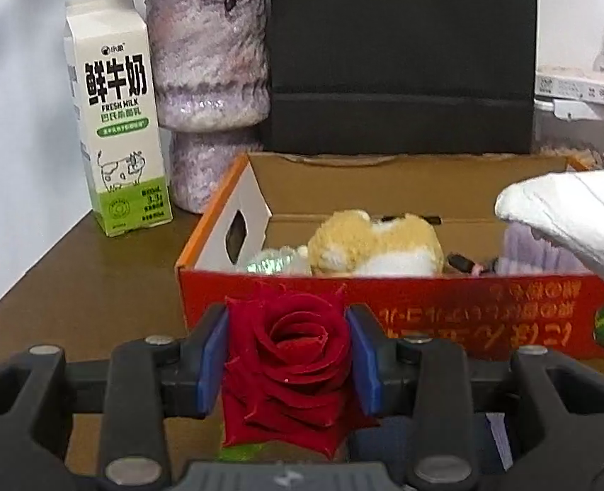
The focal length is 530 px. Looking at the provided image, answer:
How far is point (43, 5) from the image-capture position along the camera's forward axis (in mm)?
576

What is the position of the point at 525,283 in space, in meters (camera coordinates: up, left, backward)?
(-0.024, -0.130, -0.289)

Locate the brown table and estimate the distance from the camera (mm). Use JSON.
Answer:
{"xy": [81, 289], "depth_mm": 425}

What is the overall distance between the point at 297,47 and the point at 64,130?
0.37 meters

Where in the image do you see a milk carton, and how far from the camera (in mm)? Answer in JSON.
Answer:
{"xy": [116, 112], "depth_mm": 468}

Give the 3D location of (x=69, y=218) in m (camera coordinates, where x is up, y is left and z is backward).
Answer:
(0.033, 0.337, -0.715)

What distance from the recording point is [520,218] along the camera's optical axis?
7.05 inches

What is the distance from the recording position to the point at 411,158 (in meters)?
0.49

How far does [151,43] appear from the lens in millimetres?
479

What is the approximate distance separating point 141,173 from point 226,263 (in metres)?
0.18

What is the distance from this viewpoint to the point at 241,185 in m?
0.46

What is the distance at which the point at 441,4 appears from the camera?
43.9 centimetres

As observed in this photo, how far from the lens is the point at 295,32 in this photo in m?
0.47

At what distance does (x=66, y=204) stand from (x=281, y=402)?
0.67 meters

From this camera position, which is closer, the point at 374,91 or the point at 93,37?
the point at 93,37

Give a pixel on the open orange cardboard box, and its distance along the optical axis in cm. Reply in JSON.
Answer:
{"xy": [222, 275], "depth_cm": 30.2}

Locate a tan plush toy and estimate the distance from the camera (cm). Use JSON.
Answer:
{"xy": [374, 243], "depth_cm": 37.3}

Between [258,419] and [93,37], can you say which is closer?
[258,419]

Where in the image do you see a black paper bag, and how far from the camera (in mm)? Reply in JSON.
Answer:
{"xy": [403, 20], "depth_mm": 451}

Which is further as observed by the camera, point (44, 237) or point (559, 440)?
point (44, 237)

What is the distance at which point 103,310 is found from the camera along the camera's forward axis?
0.40 metres

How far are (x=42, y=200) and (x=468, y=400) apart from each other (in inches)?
29.52
